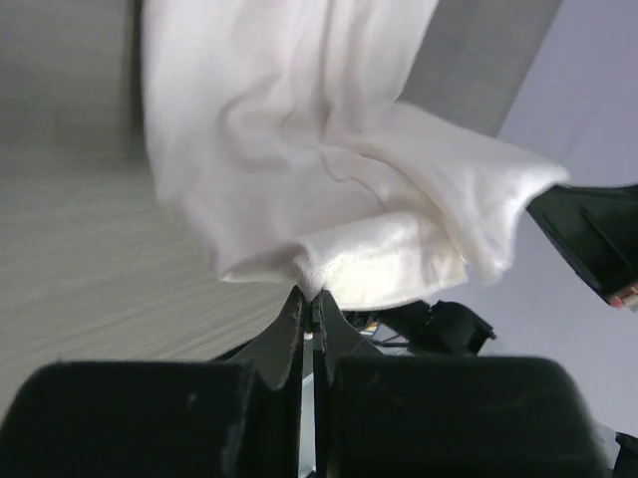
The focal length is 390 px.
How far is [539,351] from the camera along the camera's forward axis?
2.456 feet

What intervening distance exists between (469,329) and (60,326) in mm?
466

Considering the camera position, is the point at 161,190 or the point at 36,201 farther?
the point at 161,190

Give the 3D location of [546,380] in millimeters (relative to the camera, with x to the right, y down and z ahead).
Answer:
(19, 12, 33)

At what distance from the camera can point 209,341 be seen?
29.7 cm

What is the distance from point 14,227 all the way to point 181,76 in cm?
9.0

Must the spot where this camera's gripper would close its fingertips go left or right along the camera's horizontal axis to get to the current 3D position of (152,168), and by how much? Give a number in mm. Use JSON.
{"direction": "left", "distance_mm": 71}

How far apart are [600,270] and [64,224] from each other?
0.312 meters

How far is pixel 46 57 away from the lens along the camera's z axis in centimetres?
13.1

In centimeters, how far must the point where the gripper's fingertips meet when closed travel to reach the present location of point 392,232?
4.7

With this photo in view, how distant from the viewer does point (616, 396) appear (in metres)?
0.688

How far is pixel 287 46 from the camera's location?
20.1 centimetres

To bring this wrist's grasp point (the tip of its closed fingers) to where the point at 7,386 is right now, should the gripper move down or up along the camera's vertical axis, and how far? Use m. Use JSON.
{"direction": "down", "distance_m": 0.050}

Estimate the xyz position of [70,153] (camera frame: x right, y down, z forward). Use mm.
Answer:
(-98, -34, 152)

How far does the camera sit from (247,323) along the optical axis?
33.0 centimetres

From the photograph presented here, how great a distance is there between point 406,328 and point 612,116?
48.1 centimetres

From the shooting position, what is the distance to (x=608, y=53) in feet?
1.990

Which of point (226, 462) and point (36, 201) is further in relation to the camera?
point (36, 201)

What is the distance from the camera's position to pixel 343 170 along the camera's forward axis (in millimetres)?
207

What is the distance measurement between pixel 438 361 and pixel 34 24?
15.8 centimetres

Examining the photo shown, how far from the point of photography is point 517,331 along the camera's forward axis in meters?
0.768

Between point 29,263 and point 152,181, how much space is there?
0.201ft

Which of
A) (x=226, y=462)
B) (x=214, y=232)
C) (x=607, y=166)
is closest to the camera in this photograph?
(x=226, y=462)

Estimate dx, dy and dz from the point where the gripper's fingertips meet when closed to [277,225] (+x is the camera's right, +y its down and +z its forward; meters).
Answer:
(-0.016, -0.025, 0.026)

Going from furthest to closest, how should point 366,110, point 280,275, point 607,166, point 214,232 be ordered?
point 607,166, point 366,110, point 214,232, point 280,275

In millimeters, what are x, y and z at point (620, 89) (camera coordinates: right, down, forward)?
(471, -239, 607)

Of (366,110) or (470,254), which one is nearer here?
(470,254)
